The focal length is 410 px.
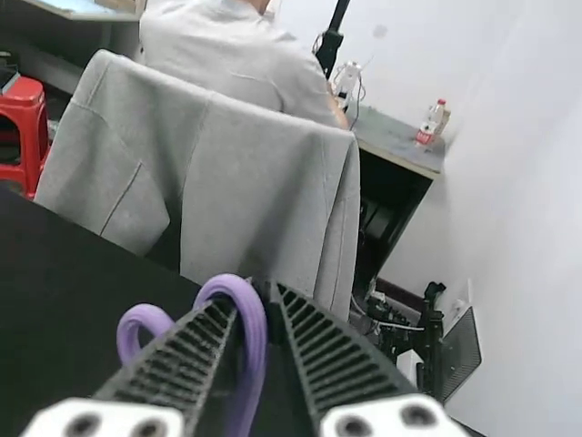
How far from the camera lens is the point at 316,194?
2.440 feet

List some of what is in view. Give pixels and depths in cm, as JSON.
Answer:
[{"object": "grey jacket", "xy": [228, 164], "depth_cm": 69.2}]

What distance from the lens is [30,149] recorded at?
1616 millimetres

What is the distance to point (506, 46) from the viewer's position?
1659 mm

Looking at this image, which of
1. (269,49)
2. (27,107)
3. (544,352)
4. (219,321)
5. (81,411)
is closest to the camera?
(81,411)

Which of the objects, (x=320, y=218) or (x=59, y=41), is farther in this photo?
(x=59, y=41)

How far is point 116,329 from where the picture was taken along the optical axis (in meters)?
0.50

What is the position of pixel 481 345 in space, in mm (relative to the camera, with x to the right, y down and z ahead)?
(582, 388, 1225)

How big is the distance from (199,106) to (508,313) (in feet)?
3.35

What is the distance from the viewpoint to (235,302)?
114 millimetres

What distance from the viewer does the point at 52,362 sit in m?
0.45

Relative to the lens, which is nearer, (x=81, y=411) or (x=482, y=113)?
(x=81, y=411)

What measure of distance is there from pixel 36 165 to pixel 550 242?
182.7 cm

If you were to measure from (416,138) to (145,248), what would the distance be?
142.3cm

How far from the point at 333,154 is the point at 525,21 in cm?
135.5

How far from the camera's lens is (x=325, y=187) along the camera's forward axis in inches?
28.98

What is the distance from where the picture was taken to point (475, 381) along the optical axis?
1160 mm

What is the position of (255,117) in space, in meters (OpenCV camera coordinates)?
(-0.046, -0.154, 0.657)
